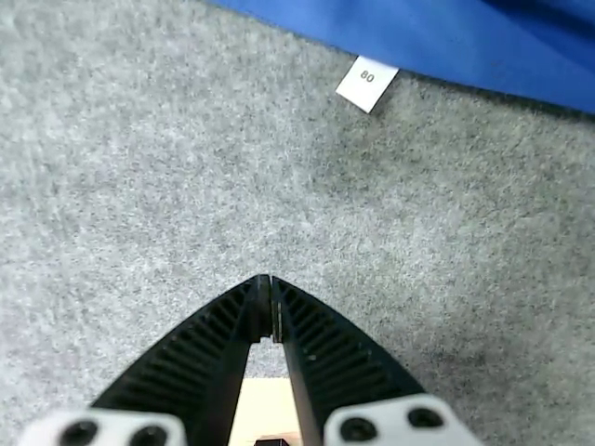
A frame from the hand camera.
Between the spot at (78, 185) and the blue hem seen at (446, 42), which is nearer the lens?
the blue hem seen at (446, 42)
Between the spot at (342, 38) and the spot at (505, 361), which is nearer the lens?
the spot at (342, 38)
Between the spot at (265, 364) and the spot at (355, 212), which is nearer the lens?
the spot at (355, 212)
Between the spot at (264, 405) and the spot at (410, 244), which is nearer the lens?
the spot at (410, 244)
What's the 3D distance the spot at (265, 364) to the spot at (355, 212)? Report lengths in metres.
roughly 0.080 metres
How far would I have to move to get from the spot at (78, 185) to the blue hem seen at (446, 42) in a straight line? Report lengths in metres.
roughly 0.143 metres
